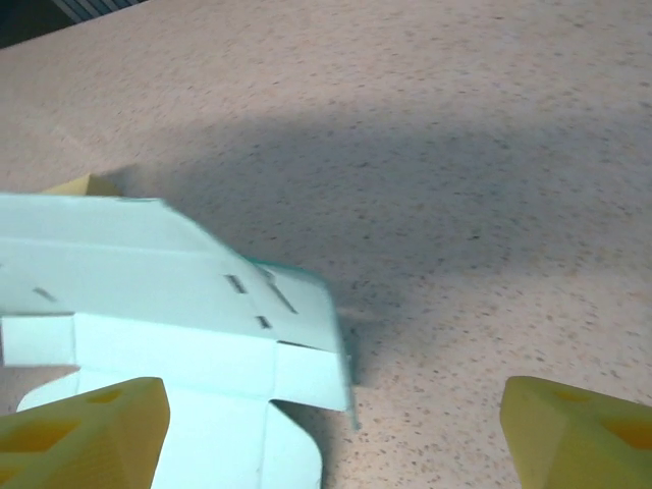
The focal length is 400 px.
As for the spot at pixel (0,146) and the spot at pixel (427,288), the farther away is the spot at pixel (0,146).
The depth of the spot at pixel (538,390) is eight centimetres.
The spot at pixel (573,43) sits twenty-eight centimetres from the camera.
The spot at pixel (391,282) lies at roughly twenty-seven centimetres from the camera.
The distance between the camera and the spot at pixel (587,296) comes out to twenty-three centimetres.
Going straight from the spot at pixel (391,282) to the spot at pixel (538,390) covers nineteen centimetres.
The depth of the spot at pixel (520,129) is twenty-seven centimetres.
